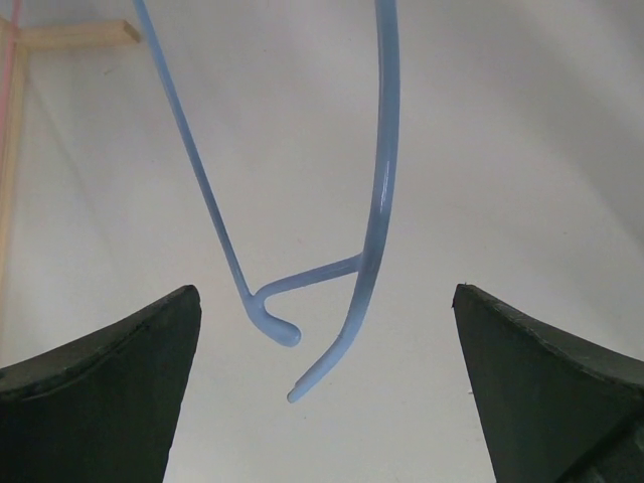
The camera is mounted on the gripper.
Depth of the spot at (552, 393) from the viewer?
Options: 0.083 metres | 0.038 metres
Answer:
0.083 metres
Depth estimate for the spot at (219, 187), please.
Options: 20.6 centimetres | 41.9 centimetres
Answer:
41.9 centimetres
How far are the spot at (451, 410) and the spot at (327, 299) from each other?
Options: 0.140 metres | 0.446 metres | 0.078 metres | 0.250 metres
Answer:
0.140 metres
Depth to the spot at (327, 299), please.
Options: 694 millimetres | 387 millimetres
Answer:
387 millimetres
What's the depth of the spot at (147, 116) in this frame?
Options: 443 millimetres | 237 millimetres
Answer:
443 millimetres
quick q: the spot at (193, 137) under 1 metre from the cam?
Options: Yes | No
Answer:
Yes
